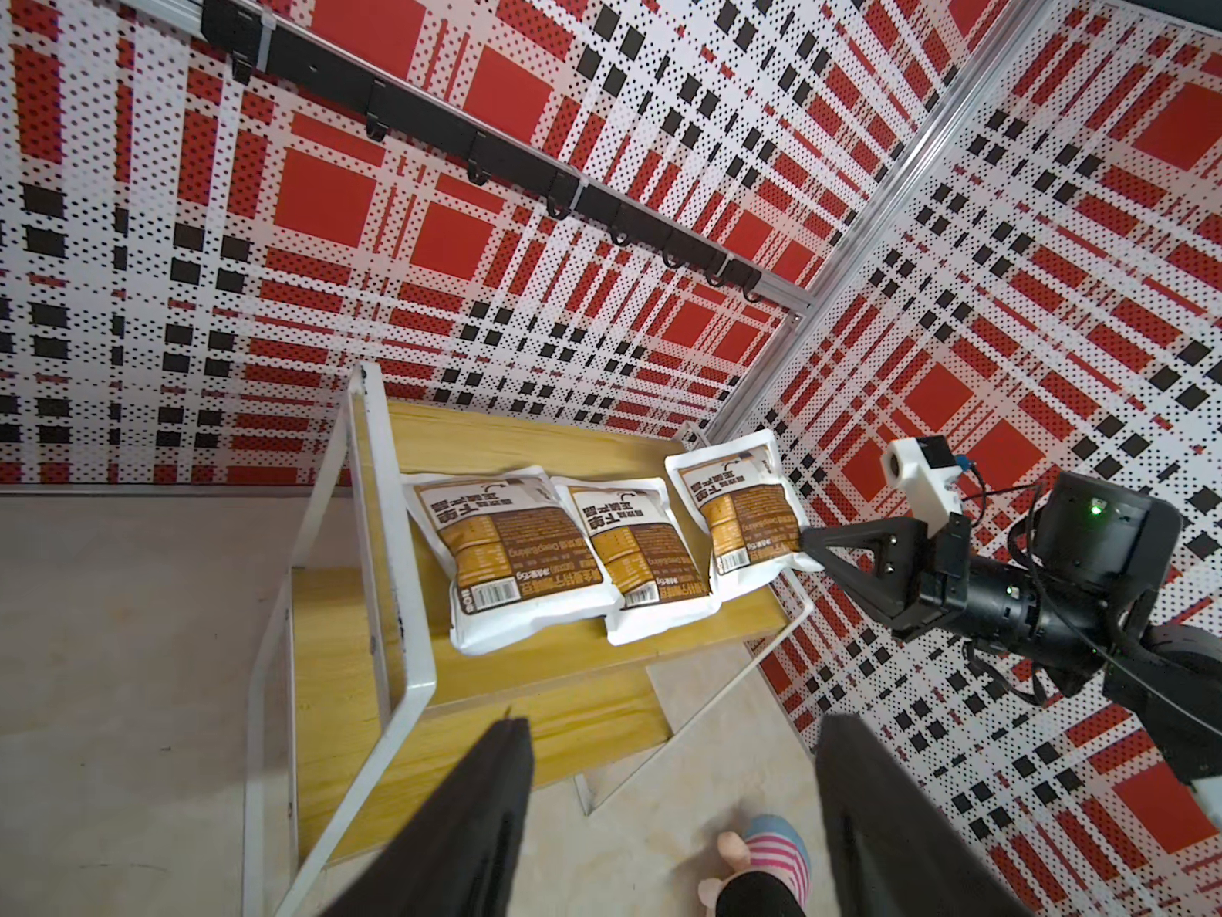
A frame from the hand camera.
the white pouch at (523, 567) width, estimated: 2.9 in
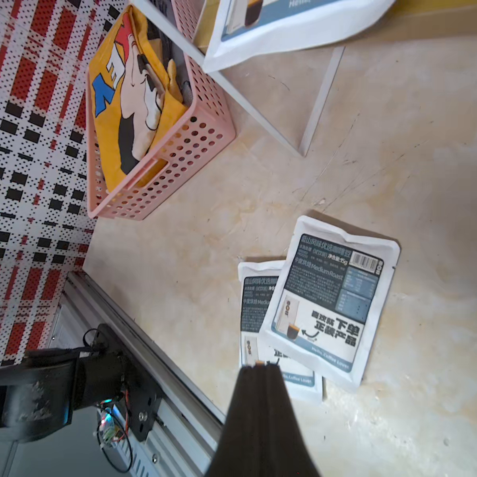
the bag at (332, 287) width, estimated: 3.8 in
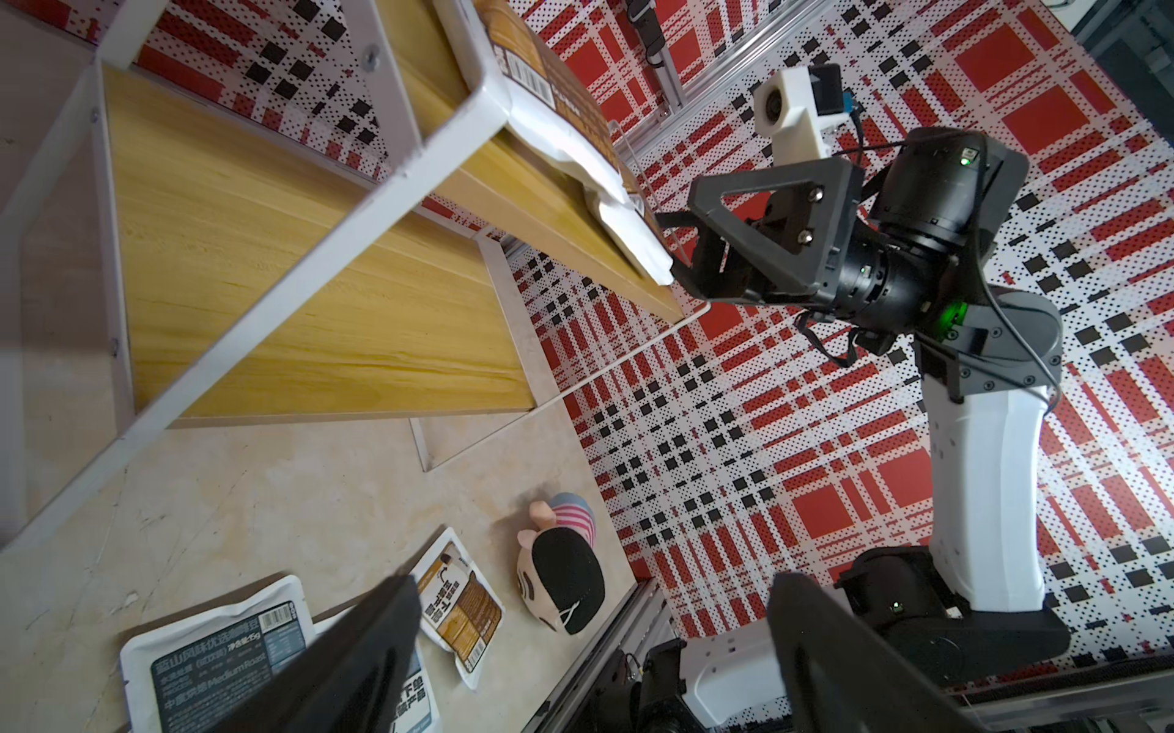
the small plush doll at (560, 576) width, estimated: 3.7 in
